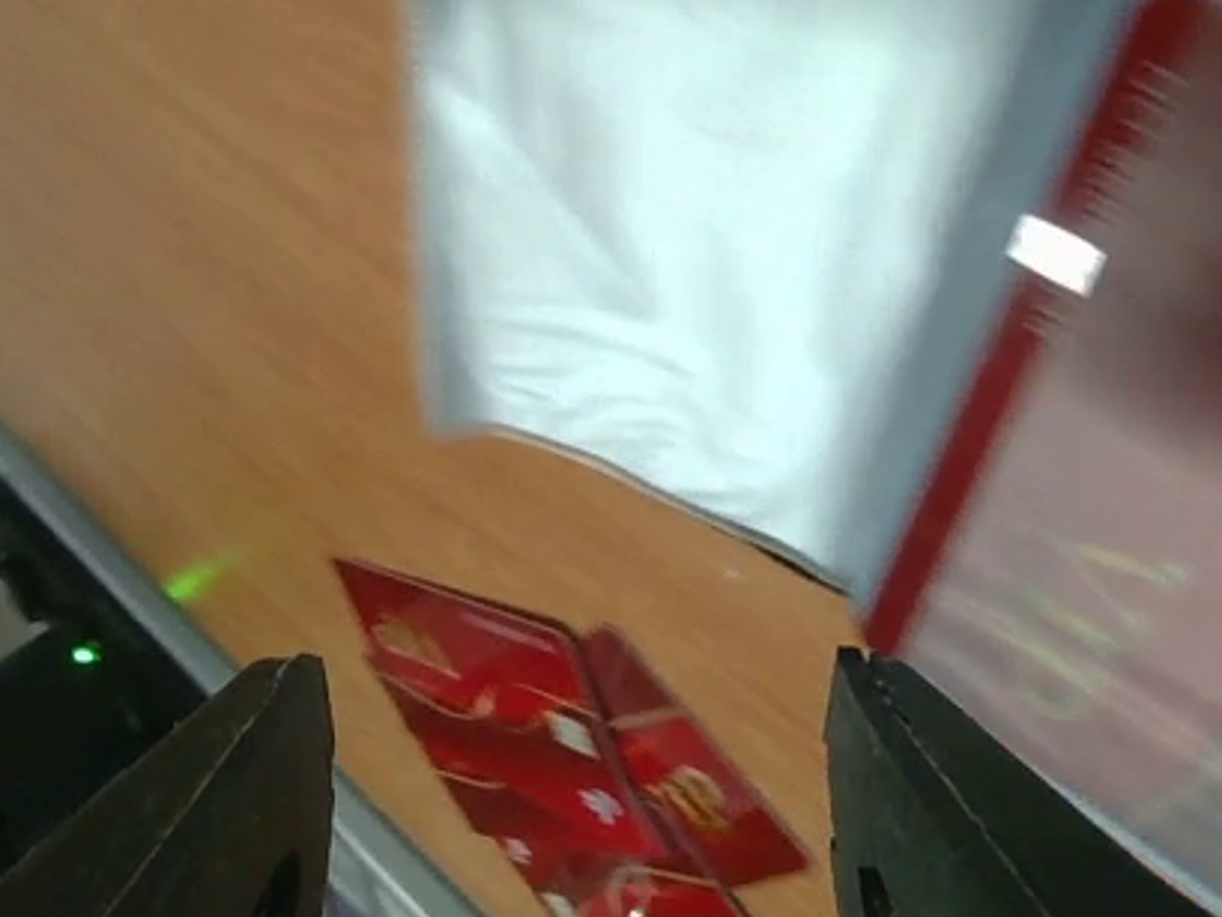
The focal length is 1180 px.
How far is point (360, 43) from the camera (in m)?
0.18
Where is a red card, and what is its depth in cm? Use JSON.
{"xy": [688, 781], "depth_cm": 21.3}
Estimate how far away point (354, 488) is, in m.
0.25
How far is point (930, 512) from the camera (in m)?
0.12
